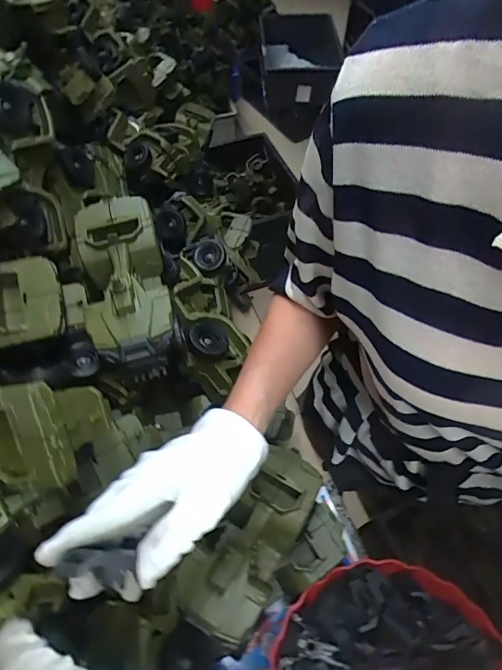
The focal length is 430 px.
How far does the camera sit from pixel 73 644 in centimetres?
33.9

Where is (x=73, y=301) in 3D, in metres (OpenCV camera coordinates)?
(-0.175, -0.033, 0.418)

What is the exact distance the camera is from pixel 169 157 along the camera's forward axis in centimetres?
63.4

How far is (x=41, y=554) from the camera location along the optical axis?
0.259m

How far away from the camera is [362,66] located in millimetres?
206

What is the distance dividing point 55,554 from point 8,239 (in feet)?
1.151

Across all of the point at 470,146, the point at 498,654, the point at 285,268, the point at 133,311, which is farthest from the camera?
the point at 285,268

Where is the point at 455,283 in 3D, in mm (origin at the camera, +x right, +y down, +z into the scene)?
(102, -26, 213)

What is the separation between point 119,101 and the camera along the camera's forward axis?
29.26 inches

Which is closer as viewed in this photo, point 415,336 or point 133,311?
point 415,336

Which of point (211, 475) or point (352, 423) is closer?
point (211, 475)

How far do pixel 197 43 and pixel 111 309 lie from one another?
1.884 meters

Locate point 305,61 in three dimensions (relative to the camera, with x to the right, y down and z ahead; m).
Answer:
(0.239, -1.198, 1.853)

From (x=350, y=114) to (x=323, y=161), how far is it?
39mm

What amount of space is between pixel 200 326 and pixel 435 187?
290 millimetres

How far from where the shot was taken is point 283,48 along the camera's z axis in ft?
6.034

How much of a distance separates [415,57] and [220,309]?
1.268ft

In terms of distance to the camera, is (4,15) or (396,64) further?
(4,15)

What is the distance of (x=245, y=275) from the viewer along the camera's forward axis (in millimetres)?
623

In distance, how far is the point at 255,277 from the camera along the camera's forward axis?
2.161 ft

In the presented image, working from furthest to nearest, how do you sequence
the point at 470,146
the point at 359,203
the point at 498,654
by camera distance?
the point at 498,654 → the point at 359,203 → the point at 470,146

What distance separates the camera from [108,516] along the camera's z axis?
272 mm
